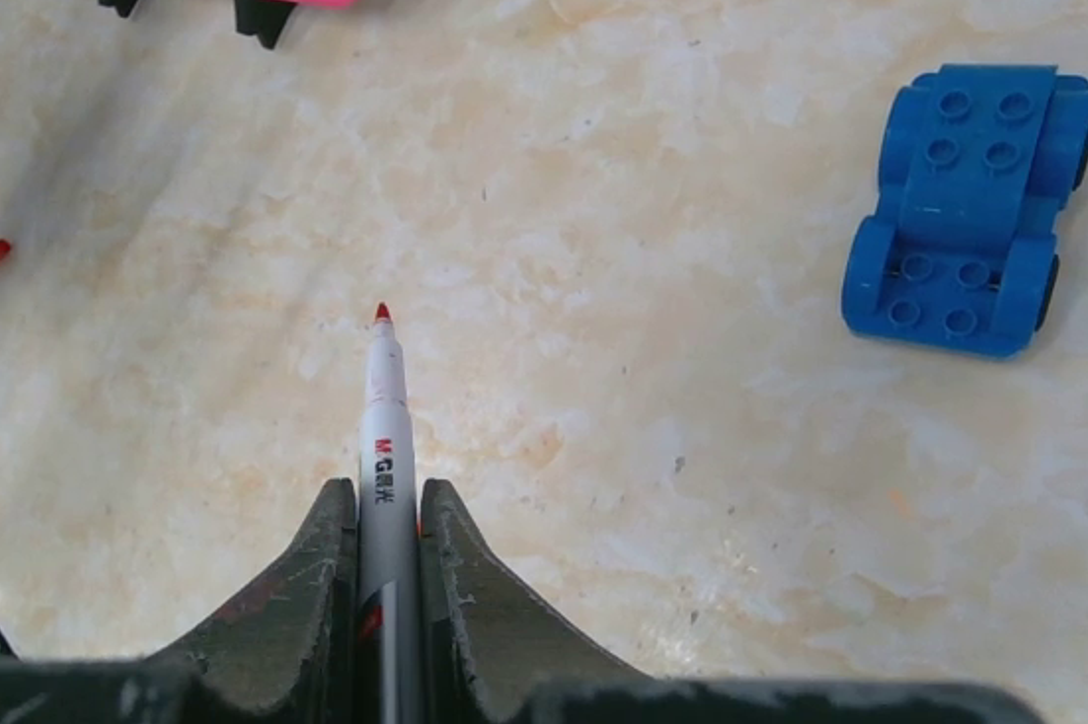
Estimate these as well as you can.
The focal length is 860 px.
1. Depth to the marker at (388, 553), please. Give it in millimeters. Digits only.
106
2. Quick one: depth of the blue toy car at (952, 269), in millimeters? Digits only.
276
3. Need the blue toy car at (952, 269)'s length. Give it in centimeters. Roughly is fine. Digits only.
9
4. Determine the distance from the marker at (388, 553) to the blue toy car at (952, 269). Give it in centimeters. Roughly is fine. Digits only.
25
